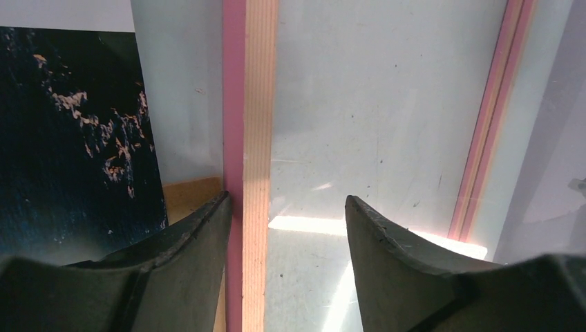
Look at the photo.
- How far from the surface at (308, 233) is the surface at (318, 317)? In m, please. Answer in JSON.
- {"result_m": 0.089}
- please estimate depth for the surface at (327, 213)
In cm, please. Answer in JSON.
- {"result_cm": 21.6}
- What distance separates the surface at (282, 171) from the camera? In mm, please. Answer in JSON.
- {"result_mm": 177}
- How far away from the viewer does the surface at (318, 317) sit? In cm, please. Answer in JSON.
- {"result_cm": 24.7}
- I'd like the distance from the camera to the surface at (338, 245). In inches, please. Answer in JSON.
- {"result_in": 9.3}
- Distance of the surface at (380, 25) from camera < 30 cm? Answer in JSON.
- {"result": true}
